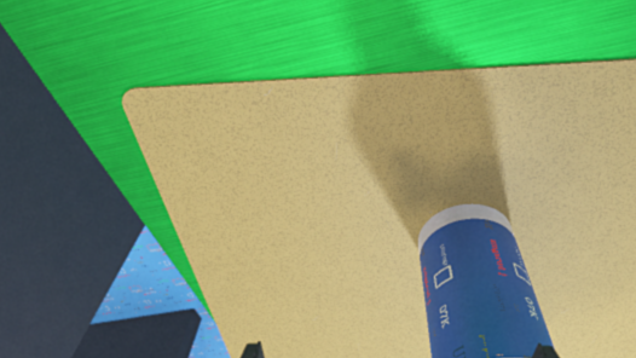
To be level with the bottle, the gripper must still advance six centimetres.
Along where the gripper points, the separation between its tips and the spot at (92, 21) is eighteen centimetres.
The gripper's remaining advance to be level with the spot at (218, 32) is eighteen centimetres.
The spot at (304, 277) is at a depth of thirty-six centimetres.
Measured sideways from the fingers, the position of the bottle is five centimetres to the right.
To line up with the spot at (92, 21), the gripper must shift left.
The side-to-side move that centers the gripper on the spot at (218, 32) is nine centimetres to the left.
